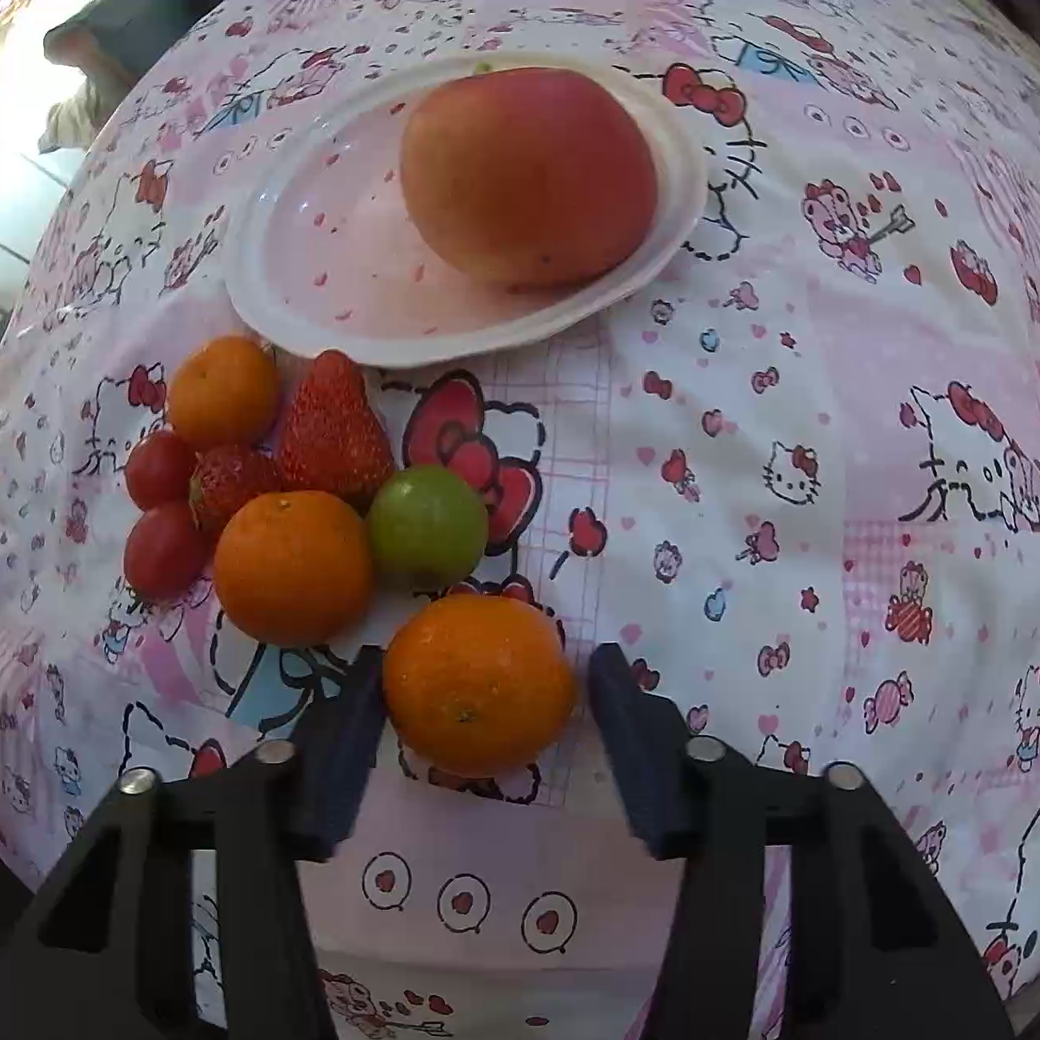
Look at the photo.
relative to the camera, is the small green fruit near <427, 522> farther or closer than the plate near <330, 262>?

closer

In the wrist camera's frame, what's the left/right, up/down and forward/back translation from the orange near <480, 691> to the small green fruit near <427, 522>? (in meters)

0.013 m left, 0.034 m up and 0.022 m forward

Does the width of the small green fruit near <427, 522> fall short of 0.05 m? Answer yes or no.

yes

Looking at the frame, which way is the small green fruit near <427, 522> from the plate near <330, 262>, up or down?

down

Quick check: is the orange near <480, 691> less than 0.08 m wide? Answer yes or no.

yes

